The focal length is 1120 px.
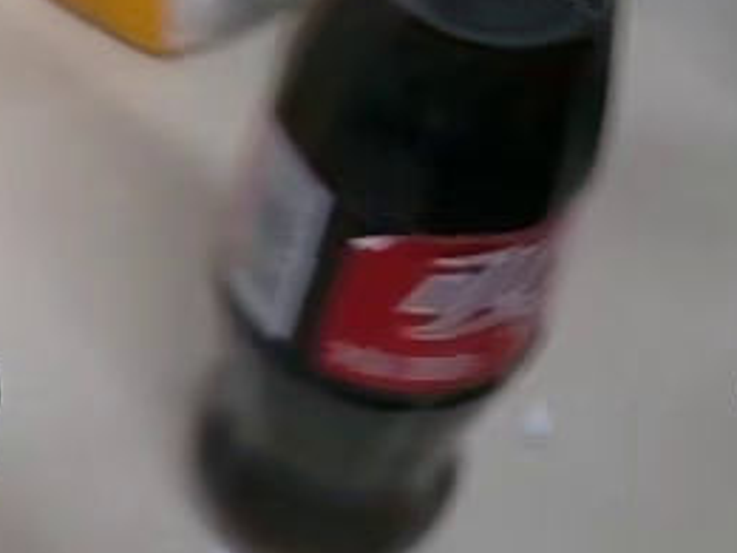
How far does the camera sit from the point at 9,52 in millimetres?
306

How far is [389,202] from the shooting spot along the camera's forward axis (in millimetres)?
156

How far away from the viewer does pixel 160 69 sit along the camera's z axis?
312 mm

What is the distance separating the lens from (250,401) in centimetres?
20.0

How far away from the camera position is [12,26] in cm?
31.2

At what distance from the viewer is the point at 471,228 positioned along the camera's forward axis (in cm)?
15.9

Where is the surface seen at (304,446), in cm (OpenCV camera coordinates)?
(-1.2, 3.0, 20.0)

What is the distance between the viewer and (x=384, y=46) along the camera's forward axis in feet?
0.49

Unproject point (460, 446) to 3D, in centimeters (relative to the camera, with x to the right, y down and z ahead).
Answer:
(2.0, 3.8, 25.2)

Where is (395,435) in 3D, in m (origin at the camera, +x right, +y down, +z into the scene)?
(0.004, 0.027, 0.190)

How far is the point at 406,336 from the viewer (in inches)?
6.70

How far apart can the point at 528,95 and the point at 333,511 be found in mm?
100

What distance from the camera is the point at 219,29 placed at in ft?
1.04

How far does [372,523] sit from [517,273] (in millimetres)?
75
